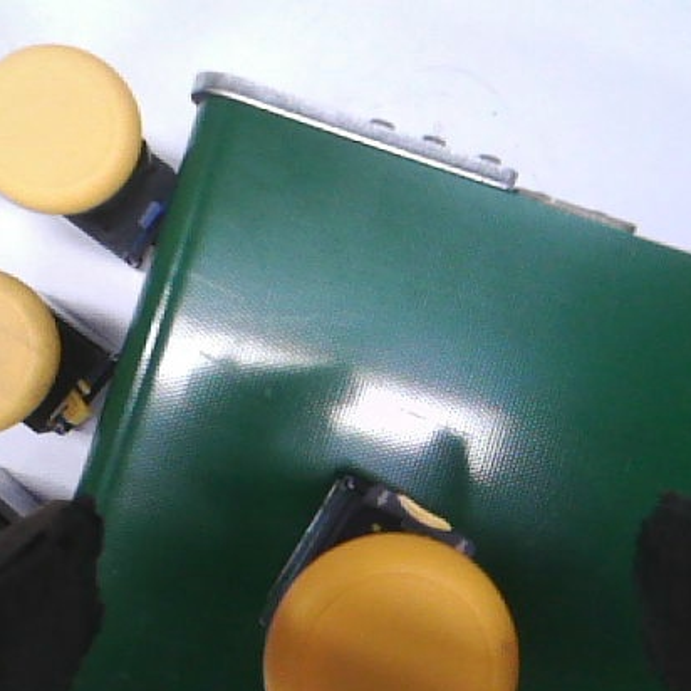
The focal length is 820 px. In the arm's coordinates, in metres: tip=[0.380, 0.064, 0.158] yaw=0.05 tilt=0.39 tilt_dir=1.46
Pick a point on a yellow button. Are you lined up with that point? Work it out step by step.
Yellow button: pixel (391, 663)
Going straight down, the gripper lands at: (360, 568)
Error right in the picture ≈ 0.006 m
Error up in the picture ≈ -0.014 m
Picture right, in the arm's axes = (cos(yaw), sin(yaw)) = (cos(0.05), sin(0.05)) = (0.999, 0.050)
Picture up, in the arm's axes = (-sin(yaw), cos(yaw)) = (-0.050, 0.999)
Move = error right × picture right + error up × picture up = 0.006 × (0.999, 0.050) + (-0.014) × (-0.050, 0.999) = (0.007, -0.014) m
Goal = tip + move = (0.380, 0.064) + (0.007, -0.014) = (0.387, 0.050) m
Length of the move = √(0.007² + (-0.014)²) = 0.016 m
Lined up (within 0.02 m)? 0.016 < 0.02, so yes
